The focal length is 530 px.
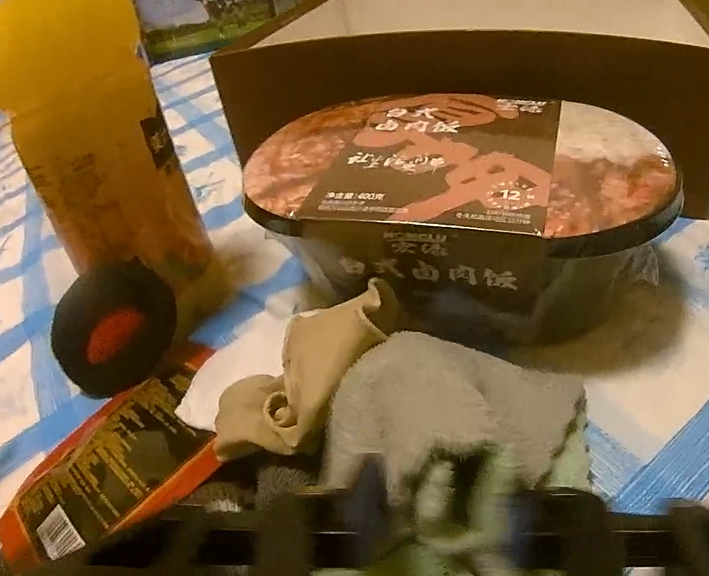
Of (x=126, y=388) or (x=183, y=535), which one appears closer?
(x=183, y=535)

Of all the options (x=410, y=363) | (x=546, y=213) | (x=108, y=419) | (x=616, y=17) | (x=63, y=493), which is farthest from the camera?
(x=616, y=17)

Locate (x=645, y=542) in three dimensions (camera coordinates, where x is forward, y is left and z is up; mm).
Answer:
(70, -46, -40)

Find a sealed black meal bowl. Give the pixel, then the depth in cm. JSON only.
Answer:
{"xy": [464, 199], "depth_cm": 20.7}

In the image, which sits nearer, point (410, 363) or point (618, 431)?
point (410, 363)

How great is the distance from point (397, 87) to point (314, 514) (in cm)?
27.8

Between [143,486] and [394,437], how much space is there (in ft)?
0.439

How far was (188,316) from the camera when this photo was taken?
1.040 ft

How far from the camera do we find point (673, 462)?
18.7 centimetres

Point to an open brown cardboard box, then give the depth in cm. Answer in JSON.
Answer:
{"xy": [475, 48], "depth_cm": 28.3}

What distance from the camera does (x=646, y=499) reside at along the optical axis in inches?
7.06

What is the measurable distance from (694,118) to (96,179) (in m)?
0.328

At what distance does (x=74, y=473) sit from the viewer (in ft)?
0.744

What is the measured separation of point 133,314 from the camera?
27.9cm

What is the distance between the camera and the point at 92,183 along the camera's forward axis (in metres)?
0.251

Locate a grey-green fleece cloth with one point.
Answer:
(446, 417)

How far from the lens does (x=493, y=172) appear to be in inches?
8.65

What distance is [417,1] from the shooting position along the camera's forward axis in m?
0.495

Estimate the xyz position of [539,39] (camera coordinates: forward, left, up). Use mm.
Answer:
(267, -97, 141)

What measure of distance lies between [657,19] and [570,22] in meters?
0.086
